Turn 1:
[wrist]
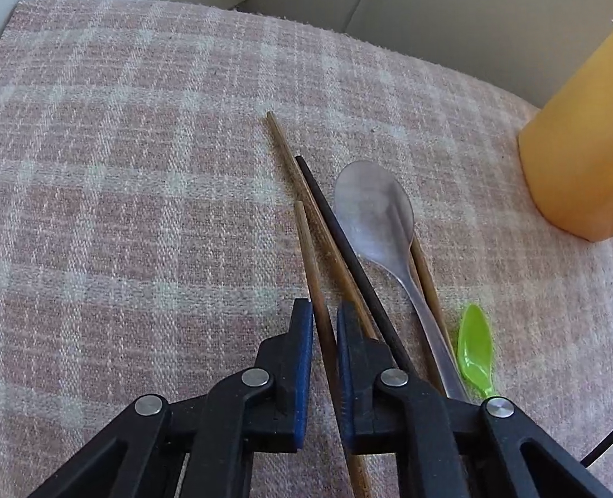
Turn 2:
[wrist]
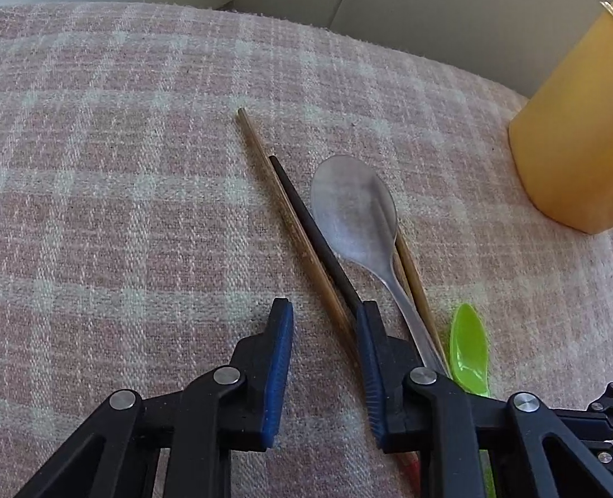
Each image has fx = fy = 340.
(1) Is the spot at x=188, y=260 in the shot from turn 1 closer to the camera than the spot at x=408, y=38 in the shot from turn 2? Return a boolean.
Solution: true
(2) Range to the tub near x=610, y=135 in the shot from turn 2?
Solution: 128 mm
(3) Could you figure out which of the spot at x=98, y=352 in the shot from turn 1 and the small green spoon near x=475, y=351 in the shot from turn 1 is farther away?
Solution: the small green spoon near x=475, y=351 in the shot from turn 1
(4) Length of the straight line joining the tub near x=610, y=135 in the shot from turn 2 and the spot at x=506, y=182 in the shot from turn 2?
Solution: 81 mm
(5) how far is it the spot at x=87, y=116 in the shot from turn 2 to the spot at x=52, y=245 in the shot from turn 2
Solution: 64 mm
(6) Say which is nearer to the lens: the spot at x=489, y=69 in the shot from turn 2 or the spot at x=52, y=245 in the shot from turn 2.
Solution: the spot at x=52, y=245 in the shot from turn 2
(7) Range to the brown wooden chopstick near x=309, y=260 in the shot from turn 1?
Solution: 144 mm
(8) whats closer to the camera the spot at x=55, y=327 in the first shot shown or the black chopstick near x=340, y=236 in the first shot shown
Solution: the spot at x=55, y=327 in the first shot shown
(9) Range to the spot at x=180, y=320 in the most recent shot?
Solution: 115 mm
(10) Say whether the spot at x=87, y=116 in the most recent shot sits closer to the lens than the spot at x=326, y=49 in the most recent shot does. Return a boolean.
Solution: true
